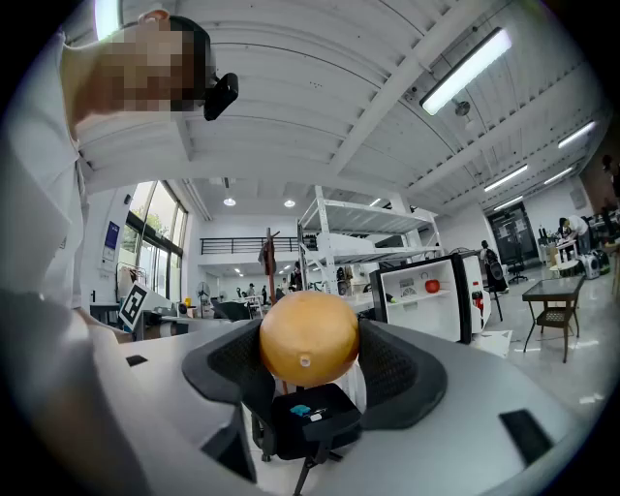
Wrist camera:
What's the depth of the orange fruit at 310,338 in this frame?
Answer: 81 millimetres.
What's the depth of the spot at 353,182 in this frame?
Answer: 2139 millimetres.
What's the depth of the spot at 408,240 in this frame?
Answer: 2291 millimetres.
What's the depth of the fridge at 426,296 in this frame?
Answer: 593 millimetres.
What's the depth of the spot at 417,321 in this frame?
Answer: 712 millimetres.
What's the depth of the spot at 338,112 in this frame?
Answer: 1222 millimetres.
